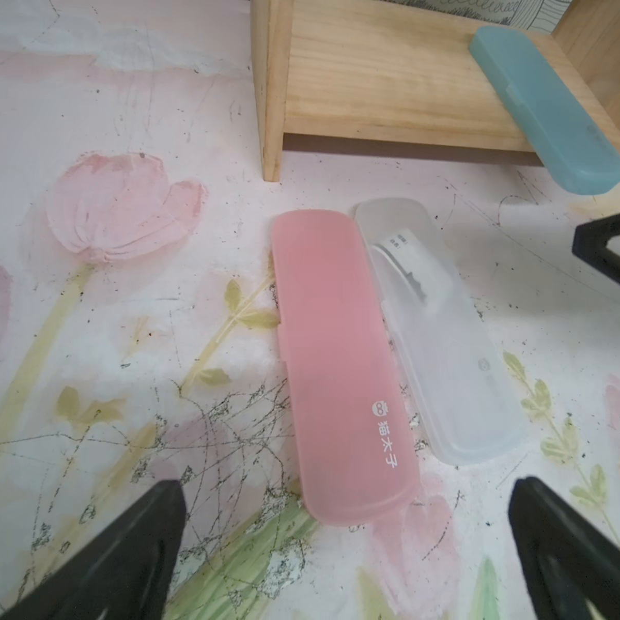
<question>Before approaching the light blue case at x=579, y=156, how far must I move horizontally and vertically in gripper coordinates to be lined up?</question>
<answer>The gripper should go 20.7 centimeters to the right and 5.7 centimeters up.</answer>
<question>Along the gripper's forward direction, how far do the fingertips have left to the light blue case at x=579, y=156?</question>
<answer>Around 26.8 centimeters forward.</answer>
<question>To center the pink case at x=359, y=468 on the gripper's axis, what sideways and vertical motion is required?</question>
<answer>The sideways and vertical offset from the gripper's axis to the pink case at x=359, y=468 is 0.7 centimeters to the right and 9.0 centimeters down.</answer>
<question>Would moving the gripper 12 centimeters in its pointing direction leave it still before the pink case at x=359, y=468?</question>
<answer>nope</answer>
